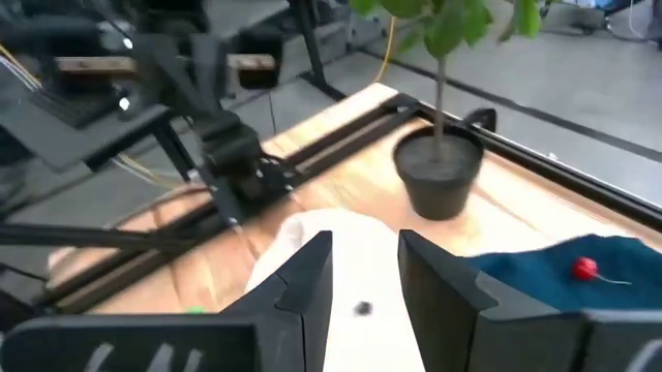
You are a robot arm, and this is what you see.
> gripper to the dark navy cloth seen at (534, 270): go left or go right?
Right.
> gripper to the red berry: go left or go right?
Right.
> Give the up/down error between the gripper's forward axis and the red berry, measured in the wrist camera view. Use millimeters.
Down: 161 millimeters.
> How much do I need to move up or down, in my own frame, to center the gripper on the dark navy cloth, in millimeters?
Down: 166 millimeters.
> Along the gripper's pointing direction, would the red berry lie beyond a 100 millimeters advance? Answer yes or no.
Yes.
